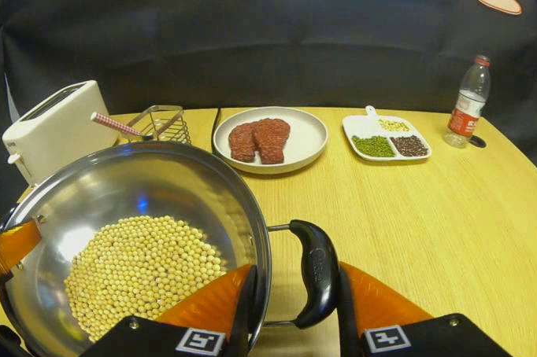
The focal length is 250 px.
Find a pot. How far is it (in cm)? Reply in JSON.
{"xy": [138, 219], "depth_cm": 22.6}
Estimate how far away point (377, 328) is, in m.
0.071
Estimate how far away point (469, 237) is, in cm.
28.2
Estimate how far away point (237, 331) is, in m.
0.074
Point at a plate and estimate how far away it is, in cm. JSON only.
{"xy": [303, 145], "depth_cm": 46.7}
